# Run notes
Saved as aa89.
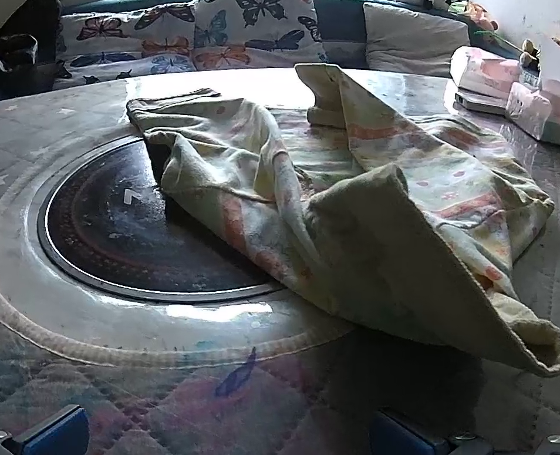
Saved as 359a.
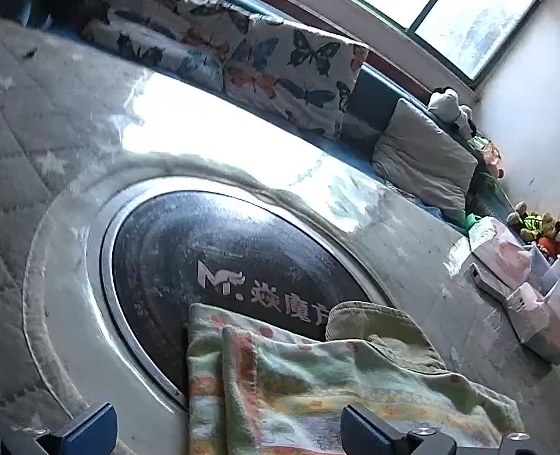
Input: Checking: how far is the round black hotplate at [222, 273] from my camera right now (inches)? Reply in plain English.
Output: Measured from the camera, the round black hotplate at [222, 273] is 11.4 inches away.
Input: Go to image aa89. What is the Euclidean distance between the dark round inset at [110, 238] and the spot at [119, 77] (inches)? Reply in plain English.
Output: The real-world distance between the dark round inset at [110, 238] and the spot at [119, 77] is approximately 59.3 inches.
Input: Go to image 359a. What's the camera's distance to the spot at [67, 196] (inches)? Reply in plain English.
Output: The spot at [67, 196] is at a depth of 10.2 inches.
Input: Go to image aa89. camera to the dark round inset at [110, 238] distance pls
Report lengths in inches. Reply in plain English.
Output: The dark round inset at [110, 238] has a depth from the camera of 10.2 inches.
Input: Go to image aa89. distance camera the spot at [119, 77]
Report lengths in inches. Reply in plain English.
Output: Judging by eye, the spot at [119, 77] is 60.9 inches from the camera.
